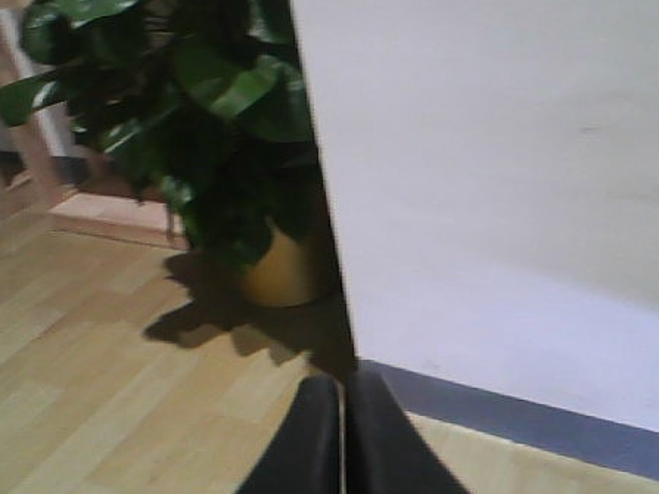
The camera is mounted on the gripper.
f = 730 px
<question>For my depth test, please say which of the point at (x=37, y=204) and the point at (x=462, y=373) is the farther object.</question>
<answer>the point at (x=37, y=204)</answer>
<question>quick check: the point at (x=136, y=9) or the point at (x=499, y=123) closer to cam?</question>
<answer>the point at (x=499, y=123)</answer>
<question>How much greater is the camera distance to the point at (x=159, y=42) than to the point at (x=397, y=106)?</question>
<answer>29 centimeters</answer>
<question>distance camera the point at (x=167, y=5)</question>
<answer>141 centimeters</answer>
